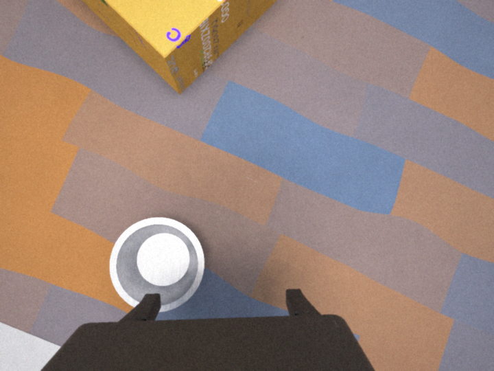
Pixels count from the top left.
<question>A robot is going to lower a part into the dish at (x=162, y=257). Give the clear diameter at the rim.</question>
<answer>5.1 centimeters</answer>
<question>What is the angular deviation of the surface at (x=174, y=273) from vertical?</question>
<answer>90°</answer>
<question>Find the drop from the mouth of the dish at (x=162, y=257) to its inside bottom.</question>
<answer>1.9 centimeters</answer>
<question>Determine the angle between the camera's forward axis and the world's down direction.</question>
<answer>6°</answer>
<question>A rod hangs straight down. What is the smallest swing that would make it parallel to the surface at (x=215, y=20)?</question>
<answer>0°</answer>
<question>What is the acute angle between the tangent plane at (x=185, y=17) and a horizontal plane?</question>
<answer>0°</answer>
